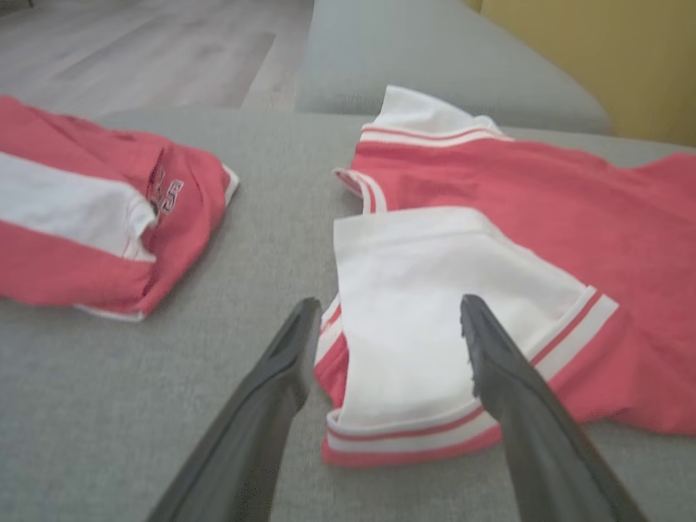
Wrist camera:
please estimate depth for pixel (257, 138)
Report lengths in cm.
Approximately 33.5 centimeters
Estimate the camera's range to pixel (420, 499). Report lengths in cm.
Approximately 13.4 centimeters
camera to pixel (322, 101) longer than camera to pixel (428, 375)? (Y/N)
Y
What is the distance between the camera and pixel (647, 51) (cm)?
Approximately 56.1 centimeters
From this vantage point, how far off is pixel (38, 387) (cm)?
Approximately 16.4 centimeters
Camera-to-pixel (586, 264) range (cm)?
Approximately 21.0 centimeters
